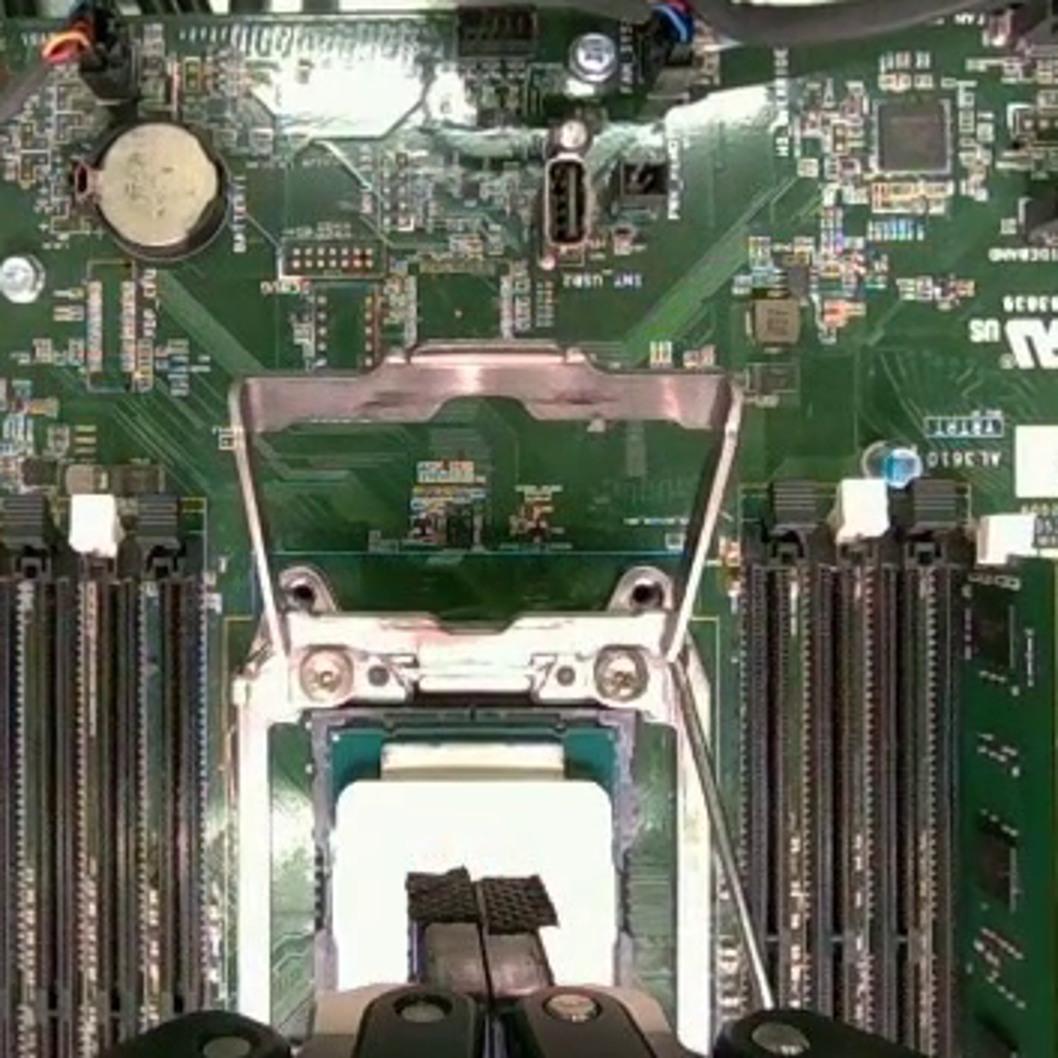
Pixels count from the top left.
**Question:** Distance of the coin battery from the lens (centimeters)? Reply in plain English.
**Answer:** The depth is 19.1 cm.

**Question:** need width of the coin battery
Use centimeters. Reply in plain English.
**Answer:** Something like 2.2 cm.

